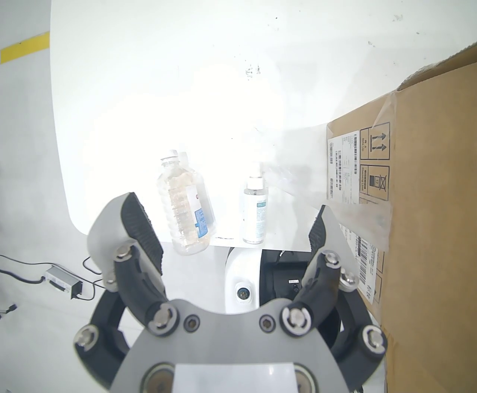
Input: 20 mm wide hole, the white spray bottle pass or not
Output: no
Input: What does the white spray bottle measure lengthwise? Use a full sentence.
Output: Tip to tip, the white spray bottle measures about 143 mm.
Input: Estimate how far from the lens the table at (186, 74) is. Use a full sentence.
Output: The photo places the table at a depth of 304 mm.
